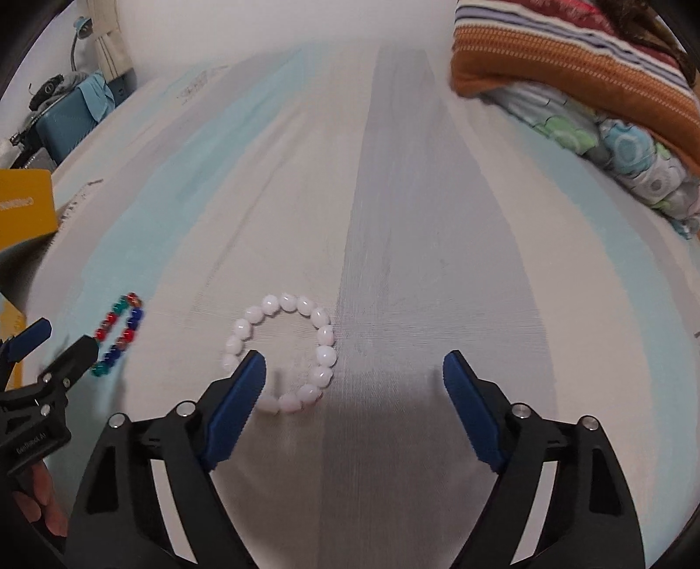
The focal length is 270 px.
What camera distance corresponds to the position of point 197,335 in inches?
5.99

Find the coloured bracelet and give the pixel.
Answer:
(136, 315)

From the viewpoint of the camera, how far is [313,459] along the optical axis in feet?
0.381

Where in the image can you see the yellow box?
(25, 206)

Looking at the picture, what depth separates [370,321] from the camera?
0.533 ft

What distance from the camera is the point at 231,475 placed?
0.349 feet

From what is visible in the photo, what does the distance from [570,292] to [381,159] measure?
232mm

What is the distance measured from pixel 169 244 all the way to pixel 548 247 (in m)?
0.350

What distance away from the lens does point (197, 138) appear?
12.89 inches

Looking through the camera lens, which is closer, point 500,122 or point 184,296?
point 184,296

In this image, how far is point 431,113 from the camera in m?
0.375

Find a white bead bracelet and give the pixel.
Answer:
(326,334)

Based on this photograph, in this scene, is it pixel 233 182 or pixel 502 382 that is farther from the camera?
pixel 233 182

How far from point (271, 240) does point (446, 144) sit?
262 mm

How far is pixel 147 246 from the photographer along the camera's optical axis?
198mm

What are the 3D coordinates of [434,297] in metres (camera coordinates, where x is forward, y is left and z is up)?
(0.173, -0.051, -0.008)

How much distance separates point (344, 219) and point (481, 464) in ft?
0.652

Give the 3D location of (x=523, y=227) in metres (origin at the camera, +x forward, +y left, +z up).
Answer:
(0.219, -0.158, 0.055)

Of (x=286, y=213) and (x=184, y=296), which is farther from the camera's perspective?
(x=286, y=213)

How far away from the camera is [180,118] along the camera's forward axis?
408 mm
